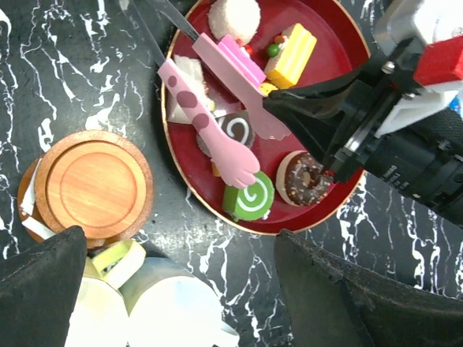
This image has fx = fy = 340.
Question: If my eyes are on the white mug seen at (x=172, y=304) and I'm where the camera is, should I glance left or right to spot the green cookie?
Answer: right

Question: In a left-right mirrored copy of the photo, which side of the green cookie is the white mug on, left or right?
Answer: right

